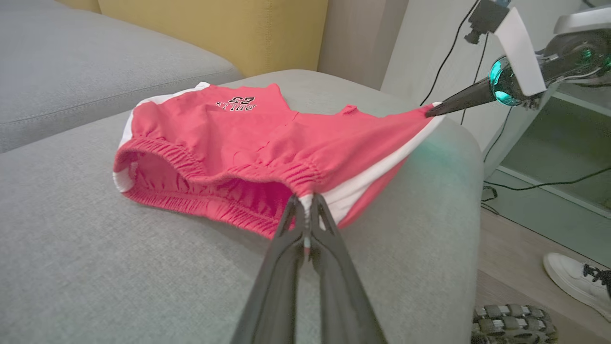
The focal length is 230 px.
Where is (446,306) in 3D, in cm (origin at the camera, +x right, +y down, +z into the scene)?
(11.8, 10.4, 19.2)

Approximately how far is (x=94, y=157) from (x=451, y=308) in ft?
1.198

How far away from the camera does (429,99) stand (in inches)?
39.40

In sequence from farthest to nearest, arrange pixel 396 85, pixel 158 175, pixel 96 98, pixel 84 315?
pixel 396 85 → pixel 96 98 → pixel 158 175 → pixel 84 315

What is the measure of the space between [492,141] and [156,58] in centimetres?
114.6

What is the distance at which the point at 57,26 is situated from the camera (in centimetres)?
68.8

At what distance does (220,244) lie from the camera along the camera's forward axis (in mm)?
180

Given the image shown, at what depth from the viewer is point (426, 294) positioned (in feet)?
0.649

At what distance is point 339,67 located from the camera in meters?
0.870

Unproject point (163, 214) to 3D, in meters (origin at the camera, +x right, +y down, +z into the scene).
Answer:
(-0.116, 0.026, 0.189)

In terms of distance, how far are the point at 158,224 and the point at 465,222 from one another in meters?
0.322

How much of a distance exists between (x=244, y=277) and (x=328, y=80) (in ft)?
1.796

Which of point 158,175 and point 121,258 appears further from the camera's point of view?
point 158,175

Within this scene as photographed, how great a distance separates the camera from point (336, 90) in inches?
21.12

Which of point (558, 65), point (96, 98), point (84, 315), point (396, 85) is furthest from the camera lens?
point (396, 85)

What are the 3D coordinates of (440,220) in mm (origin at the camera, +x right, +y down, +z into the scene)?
(156, 44, 268)

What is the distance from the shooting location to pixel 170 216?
0.619 ft

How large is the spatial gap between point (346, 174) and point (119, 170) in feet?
0.558

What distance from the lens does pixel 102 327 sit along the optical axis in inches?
5.03

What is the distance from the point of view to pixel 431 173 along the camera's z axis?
13.09 inches

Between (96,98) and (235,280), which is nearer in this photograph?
(235,280)

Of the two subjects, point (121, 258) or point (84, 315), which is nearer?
point (84, 315)

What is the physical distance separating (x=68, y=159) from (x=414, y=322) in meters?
0.355
